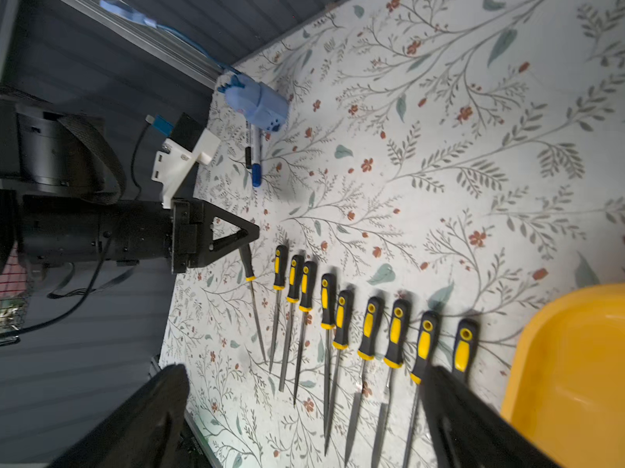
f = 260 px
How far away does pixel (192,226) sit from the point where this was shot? 25.6 centimetres
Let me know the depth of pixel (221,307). 50.2 centimetres
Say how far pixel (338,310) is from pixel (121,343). 62.7 centimetres
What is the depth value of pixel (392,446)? 25.8 centimetres
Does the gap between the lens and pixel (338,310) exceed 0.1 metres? yes
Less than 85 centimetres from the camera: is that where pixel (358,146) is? yes
